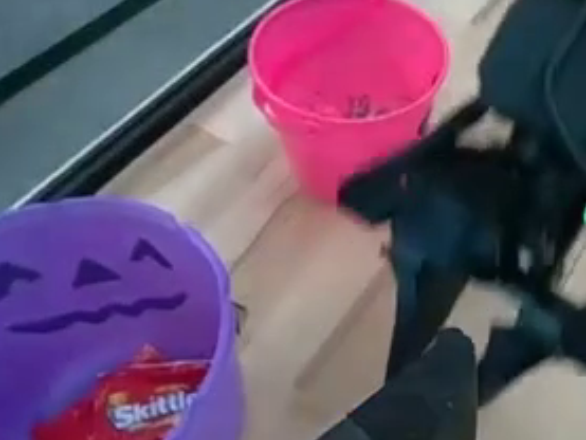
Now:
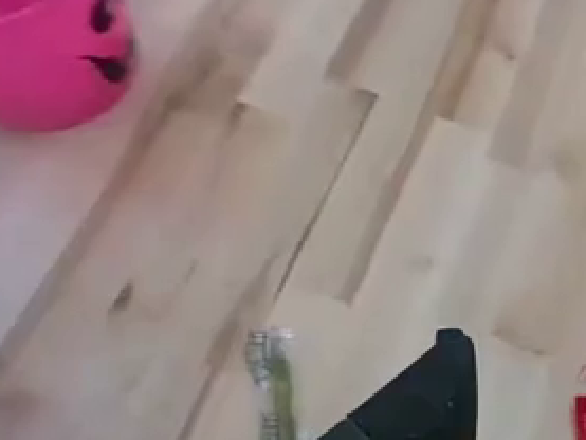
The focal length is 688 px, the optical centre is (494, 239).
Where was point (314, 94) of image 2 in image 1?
hidden
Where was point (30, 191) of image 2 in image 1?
[336, 249]
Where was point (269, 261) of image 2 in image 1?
hidden
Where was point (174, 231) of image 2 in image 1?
hidden
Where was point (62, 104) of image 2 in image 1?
hidden
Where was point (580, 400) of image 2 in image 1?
out of view
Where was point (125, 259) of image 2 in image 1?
hidden
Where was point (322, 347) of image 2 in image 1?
[558, 408]
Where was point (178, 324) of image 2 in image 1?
hidden
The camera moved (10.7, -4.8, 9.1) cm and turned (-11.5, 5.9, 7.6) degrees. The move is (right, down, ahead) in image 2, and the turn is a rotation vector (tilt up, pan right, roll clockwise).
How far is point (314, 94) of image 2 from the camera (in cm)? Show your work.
In image 1: hidden, so can't triangulate
Estimated depth ≈ 48.7 cm
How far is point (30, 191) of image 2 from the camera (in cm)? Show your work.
In image 1: (336, 249)
Lens distortion: too large to triangulate
Estimated depth ≈ 42.6 cm
